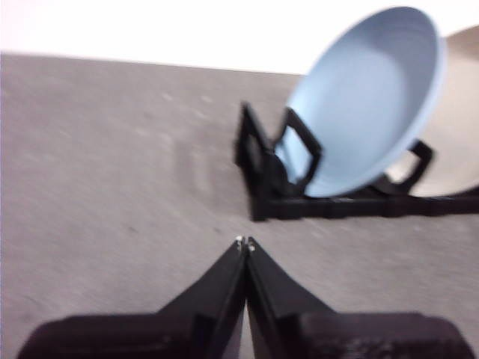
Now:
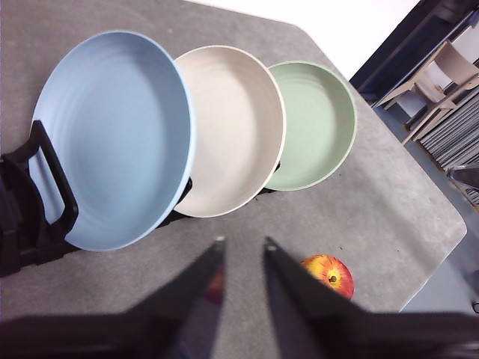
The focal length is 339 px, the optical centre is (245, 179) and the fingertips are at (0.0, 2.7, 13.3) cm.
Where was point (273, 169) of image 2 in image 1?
out of view
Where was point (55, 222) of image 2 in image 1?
[297, 182]
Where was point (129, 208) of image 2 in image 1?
[365, 159]
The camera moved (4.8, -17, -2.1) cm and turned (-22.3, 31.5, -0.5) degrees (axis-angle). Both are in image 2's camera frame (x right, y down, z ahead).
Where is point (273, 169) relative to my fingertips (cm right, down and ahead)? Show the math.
Match in image 1: out of view, so can't triangulate
Depth ≈ 35.5 cm
Right of the camera = (x - centre x) * depth / focal length = (273 - 245) * 35.5 / 339 = 2.9 cm
Down from the camera = (y - centre y) * depth / focal length = (169 - 179) * 35.5 / 339 = -1.0 cm
From the fingertips = (right, down, depth) - fingertips = (2.9, -1.0, 35.5) - (0.0, 2.7, 13.3) = (2.9, -3.7, 22.2) cm
Between the fingers? no
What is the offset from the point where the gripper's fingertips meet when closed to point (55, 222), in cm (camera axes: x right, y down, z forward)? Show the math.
Match in image 1: (297, 182)
Lens distortion: small
With the camera's turn undone = (297, 182) rotated by (22.3, -31.5, 0.5) degrees = (97, 34)
Disparity in y = 34 - 222 = -188 px
Pixels from centre = 34 - 179 = -145 px
Depth = (focal length * move down - pixels from centre * move ahead) / disparity = (339 * (-17) - (-145) * (-2.1)) / (-188) = (-5763 - 304.5) / (-188) = -6067.5 / (-188) = 32.3 cm
Right of the camera ≈ -17.9 cm
Down from the camera ≈ 4.0 cm
From the fingertips = (right, down, depth) - fingertips = (-17.9, 4.0, 32.3) - (0.0, 2.7, 13.3) = (-17.9, 1.3, 19.0) cm
Between the fingers? no
